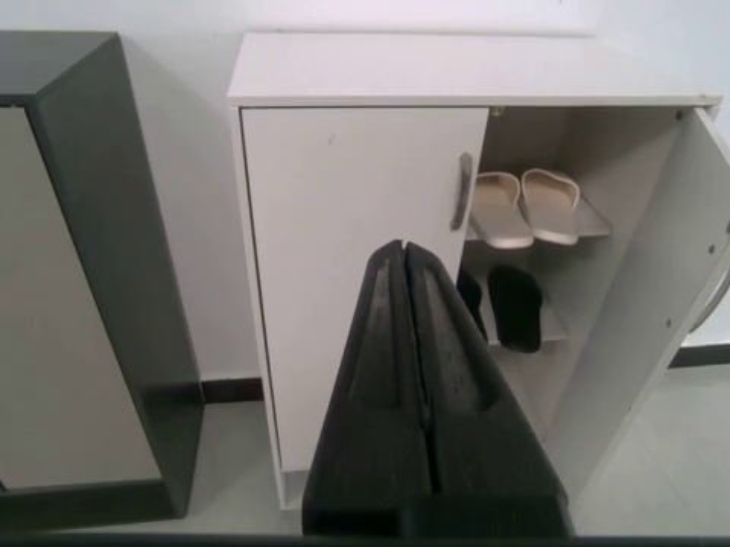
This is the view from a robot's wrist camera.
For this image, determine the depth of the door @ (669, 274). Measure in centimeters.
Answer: Approximately 63.2 cm.
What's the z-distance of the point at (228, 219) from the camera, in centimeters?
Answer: Approximately 92.1 cm.
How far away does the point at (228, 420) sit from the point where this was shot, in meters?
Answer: Approximately 1.135 m.
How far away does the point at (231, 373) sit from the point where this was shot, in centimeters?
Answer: Approximately 116.7 cm.
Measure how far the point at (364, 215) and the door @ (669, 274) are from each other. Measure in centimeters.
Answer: Approximately 39.9 cm.
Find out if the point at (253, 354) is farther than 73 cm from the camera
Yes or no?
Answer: Yes.
